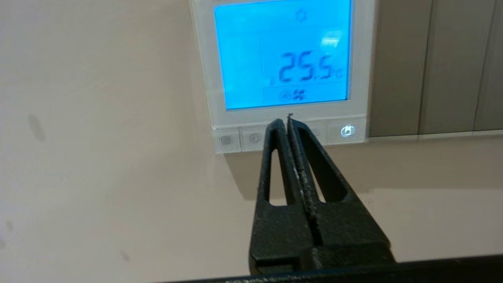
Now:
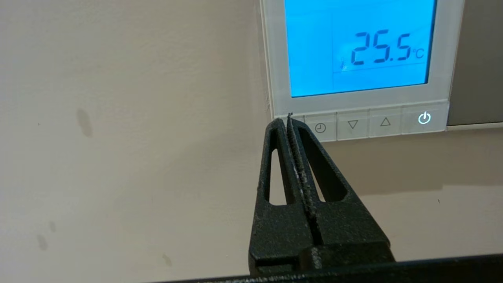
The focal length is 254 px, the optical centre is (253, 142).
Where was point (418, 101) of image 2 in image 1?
[340, 115]
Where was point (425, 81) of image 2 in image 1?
[346, 98]
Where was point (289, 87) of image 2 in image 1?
[224, 101]
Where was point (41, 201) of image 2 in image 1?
out of view
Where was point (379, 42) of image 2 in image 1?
[303, 62]
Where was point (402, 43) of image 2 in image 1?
[324, 63]
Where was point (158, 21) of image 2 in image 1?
[103, 35]
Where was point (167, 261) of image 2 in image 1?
[125, 257]
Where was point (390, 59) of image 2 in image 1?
[314, 77]
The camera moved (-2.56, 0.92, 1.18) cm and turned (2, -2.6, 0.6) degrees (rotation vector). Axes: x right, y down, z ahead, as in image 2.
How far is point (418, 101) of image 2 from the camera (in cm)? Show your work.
Match in image 1: (340, 115)
Lens distortion: small
Without the rotation = (340, 115) rotated by (-2, 2.6, -0.6) degrees = (353, 123)
Parallax in x = 353 − 418 = -65 px
Pixels from centre = 353 − 253 = 100 px
Depth = (focal length × move right − pixels from centre × move ahead) ÷ parallax = (254 × (-2.56) − 100 × 1.18) ÷ (-65) = (-650.24 − 118) ÷ (-65) = -768.24 ÷ (-65) = 11.8 cm
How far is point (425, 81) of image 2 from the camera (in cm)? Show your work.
Match in image 1: (346, 98)
Lens distortion: small
Without the rotation = (346, 98) rotated by (-2, 2.6, -0.6) degrees = (358, 105)
Parallax in x = 358 − 425 = -67 px
Pixels from centre = 358 − 253 = 105 px
Depth = (focal length × move right − pixels from centre × move ahead) ÷ parallax = (254 × (-2.56) − 105 × 1.18) ÷ (-67) = (-650.24 − 123.9) ÷ (-67) = -774.14 ÷ (-67) = 11.6 cm
